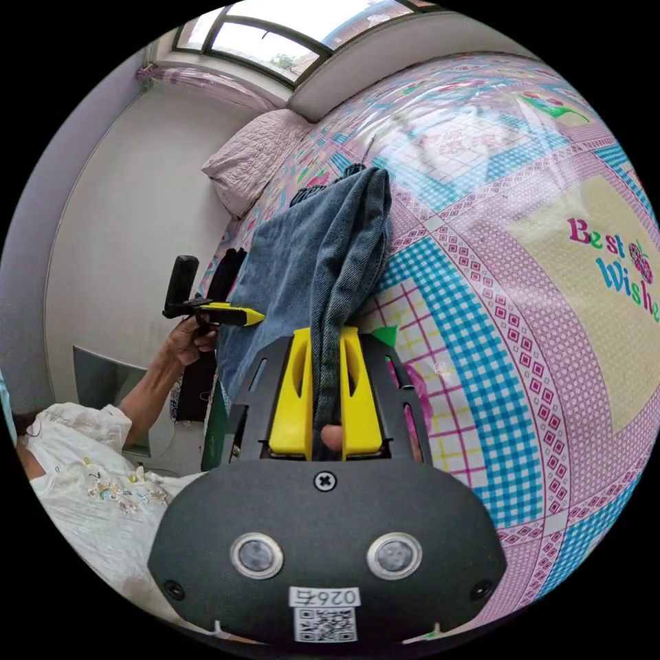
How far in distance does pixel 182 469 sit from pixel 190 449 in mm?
387

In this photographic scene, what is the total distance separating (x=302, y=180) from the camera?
58.6 cm

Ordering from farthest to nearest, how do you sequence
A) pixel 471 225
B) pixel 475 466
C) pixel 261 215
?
pixel 261 215, pixel 471 225, pixel 475 466

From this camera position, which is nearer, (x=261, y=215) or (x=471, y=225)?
(x=471, y=225)

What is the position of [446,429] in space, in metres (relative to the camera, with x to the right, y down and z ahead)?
(0.087, 0.070, 0.122)

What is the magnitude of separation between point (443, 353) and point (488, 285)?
0.07 metres

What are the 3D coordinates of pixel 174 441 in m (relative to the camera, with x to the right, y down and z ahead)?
(-1.963, 1.317, 1.750)

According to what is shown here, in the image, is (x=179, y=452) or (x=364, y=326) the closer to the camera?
(x=364, y=326)

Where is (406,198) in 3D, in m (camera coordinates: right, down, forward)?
(0.102, -0.186, 0.212)

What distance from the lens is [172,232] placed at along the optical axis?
1410 mm

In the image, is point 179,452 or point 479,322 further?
point 179,452

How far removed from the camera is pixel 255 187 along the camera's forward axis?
4.171ft

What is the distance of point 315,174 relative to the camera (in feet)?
1.68

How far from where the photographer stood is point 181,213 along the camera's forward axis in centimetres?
137.3

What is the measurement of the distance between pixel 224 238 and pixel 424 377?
2287 millimetres

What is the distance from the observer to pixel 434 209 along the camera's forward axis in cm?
17.8

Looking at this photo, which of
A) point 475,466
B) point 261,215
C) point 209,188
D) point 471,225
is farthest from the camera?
point 209,188

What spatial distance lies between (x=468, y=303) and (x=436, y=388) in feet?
0.24

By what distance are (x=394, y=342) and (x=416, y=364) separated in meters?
0.03

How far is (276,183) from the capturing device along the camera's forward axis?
98.8 centimetres

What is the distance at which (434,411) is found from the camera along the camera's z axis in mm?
132

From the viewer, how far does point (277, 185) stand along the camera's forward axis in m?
0.94

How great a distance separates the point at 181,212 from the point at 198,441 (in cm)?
268.4
